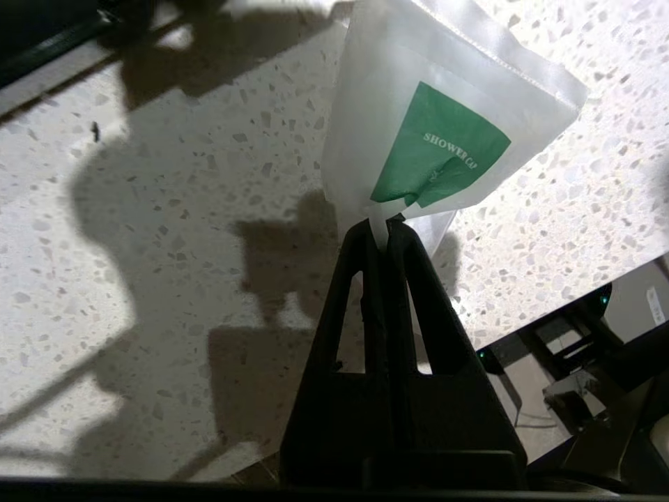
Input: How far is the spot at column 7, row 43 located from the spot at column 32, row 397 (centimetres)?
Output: 12.5 centimeters
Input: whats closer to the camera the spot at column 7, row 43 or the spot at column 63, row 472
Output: The spot at column 7, row 43
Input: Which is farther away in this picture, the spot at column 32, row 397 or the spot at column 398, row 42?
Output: The spot at column 32, row 397
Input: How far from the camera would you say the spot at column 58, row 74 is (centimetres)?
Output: 13.6 centimeters
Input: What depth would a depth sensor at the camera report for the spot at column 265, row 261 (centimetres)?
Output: 16.2 centimeters
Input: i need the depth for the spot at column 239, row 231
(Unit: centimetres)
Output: 15.7 centimeters
